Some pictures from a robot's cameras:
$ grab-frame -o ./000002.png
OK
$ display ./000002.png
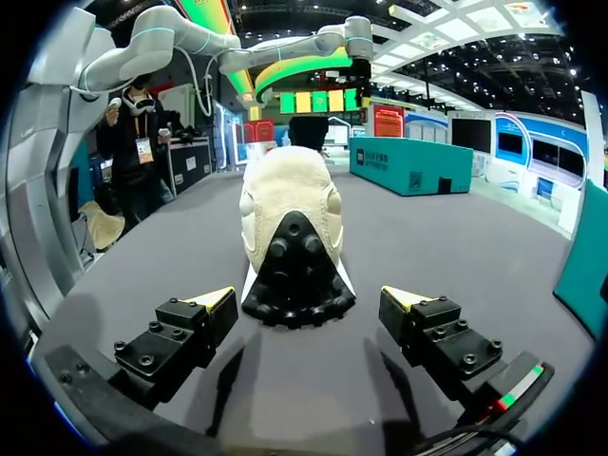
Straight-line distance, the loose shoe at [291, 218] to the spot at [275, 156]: 45 millimeters.
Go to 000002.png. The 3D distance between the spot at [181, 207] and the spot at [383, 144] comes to 546 millimeters.
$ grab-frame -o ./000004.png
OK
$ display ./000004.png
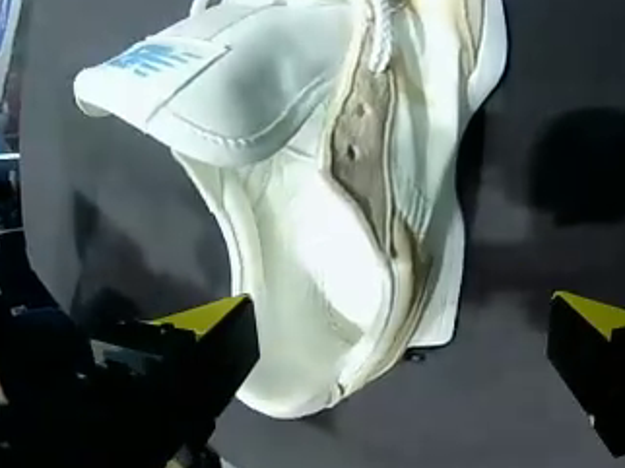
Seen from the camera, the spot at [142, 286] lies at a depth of 427 millimeters.
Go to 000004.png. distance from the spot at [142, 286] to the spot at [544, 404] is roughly 390 millimeters
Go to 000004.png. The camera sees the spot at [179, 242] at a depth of 362 millimeters.
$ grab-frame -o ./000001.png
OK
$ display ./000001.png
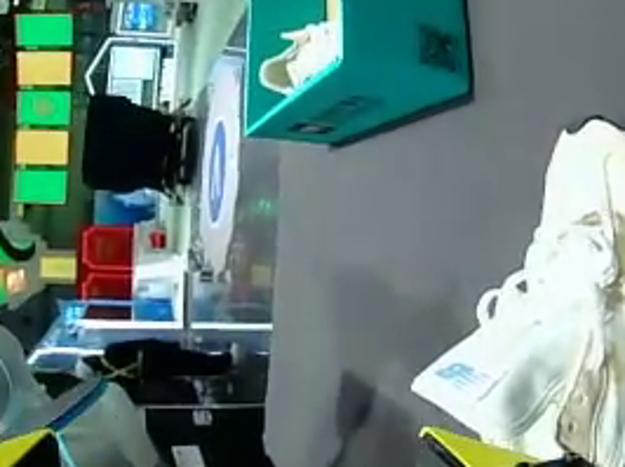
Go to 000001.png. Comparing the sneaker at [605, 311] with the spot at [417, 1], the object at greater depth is the spot at [417, 1].
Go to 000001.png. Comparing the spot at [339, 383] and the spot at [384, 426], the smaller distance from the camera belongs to the spot at [384, 426].
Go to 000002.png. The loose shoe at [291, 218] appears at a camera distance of 118 millimeters.
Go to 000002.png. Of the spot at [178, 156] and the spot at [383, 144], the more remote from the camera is the spot at [178, 156].
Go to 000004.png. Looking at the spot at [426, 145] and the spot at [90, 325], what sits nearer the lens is the spot at [426, 145].
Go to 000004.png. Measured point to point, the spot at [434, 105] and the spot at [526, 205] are 82 millimeters apart.
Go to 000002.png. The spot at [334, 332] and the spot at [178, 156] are 2279 millimeters apart.
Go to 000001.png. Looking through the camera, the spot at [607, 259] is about 220 millimeters away.
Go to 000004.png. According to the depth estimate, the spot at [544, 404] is 203 millimeters from the camera.
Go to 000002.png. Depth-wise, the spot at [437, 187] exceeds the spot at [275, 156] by 327 millimeters.
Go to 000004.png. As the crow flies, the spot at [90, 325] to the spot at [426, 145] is 614 millimeters.
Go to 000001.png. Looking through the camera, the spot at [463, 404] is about 205 millimeters away.
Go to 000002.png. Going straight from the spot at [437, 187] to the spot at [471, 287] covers 389 millimeters.
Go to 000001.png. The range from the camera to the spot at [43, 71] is 6461 millimeters.
